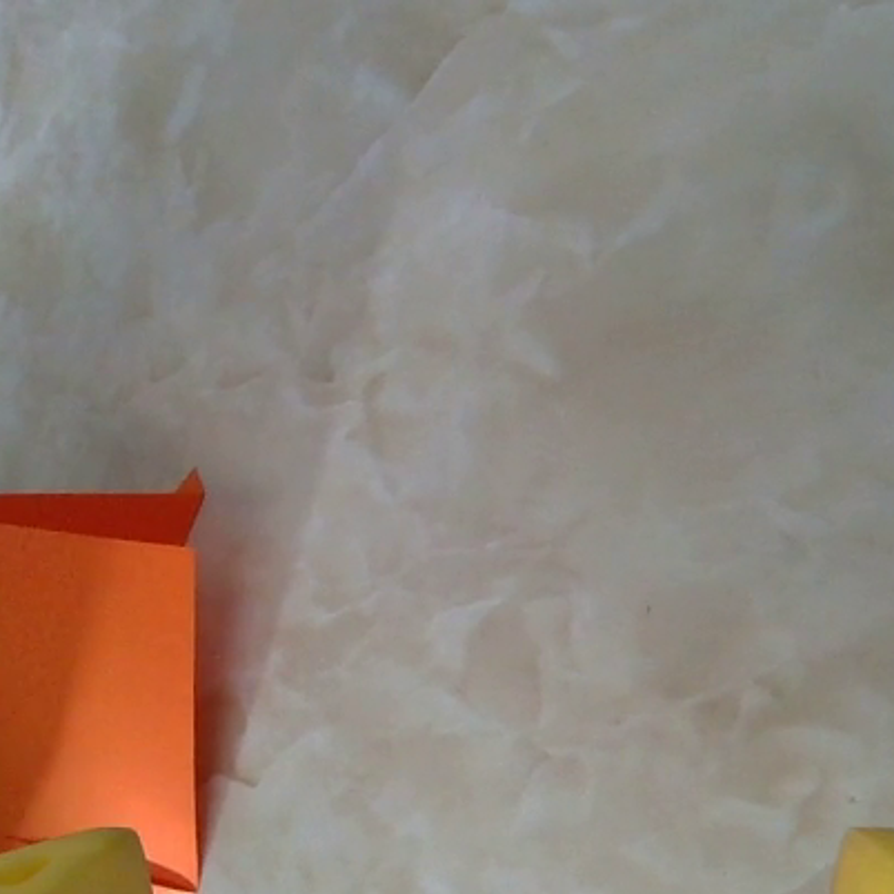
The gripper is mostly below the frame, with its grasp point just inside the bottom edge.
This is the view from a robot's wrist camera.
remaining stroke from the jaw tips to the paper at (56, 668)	5.1 in
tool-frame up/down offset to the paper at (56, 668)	2.4 in down
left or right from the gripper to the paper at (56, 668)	left
